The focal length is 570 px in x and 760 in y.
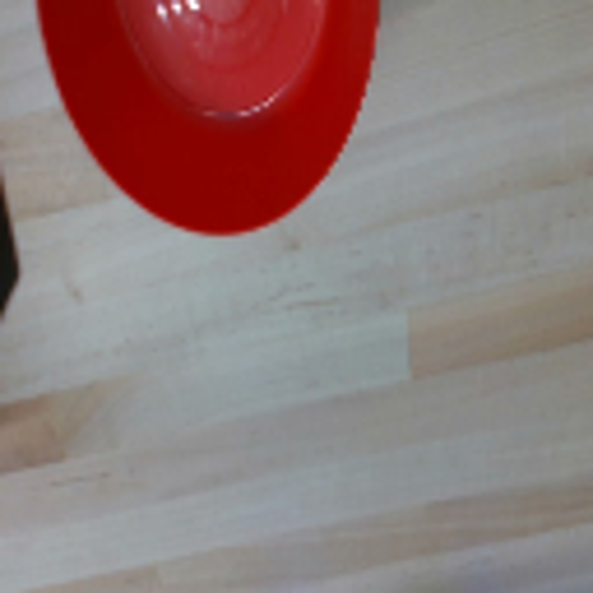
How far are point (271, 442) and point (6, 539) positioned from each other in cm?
17.3

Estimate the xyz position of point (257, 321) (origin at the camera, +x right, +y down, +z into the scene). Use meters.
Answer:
(-0.021, 0.010, 0.296)

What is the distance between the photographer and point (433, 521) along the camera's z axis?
0.355m

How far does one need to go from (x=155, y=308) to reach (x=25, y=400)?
0.087 metres

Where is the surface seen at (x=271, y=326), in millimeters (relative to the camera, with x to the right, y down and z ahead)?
(-14, 12, 297)

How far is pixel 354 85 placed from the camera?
0.216 meters

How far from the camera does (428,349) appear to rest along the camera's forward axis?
0.999 feet

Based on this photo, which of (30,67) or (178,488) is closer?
(30,67)

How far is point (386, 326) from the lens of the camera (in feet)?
0.978

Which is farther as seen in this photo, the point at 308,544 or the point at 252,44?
the point at 308,544

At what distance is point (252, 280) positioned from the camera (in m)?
0.286

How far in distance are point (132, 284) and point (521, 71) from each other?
0.195 metres

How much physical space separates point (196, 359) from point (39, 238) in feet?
0.289

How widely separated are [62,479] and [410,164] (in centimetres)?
23.7

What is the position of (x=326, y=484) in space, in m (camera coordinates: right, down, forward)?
(0.017, 0.084, 0.341)

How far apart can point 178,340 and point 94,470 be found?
0.284 feet

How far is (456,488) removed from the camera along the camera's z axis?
344 mm

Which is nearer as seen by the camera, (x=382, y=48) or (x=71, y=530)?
(x=382, y=48)

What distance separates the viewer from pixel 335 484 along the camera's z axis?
0.341 m

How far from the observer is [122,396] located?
0.313m

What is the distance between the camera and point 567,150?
263 millimetres
